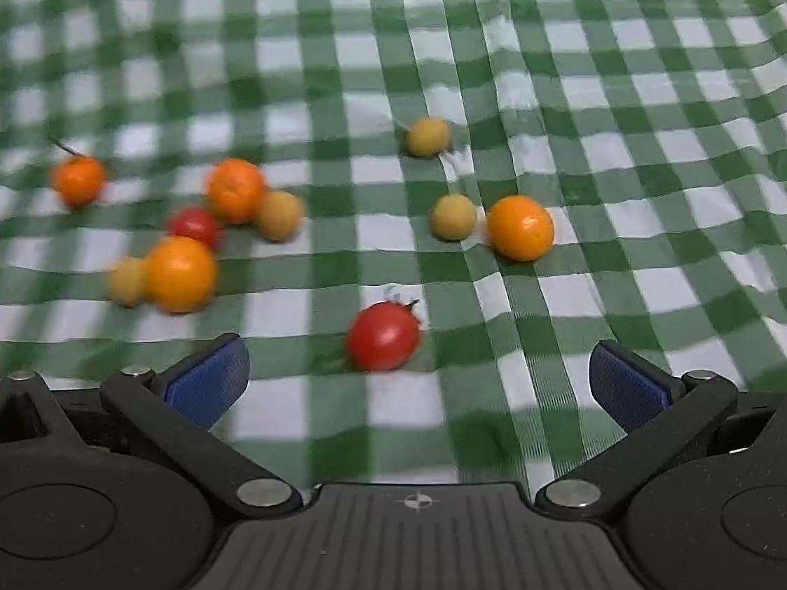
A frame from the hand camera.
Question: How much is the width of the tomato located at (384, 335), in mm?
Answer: Approx. 34 mm.

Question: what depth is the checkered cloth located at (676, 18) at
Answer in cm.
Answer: Approx. 39.6 cm.

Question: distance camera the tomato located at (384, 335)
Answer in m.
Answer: Approx. 0.227 m.

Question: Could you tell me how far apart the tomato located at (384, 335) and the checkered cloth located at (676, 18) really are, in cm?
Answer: Approx. 37.0 cm.

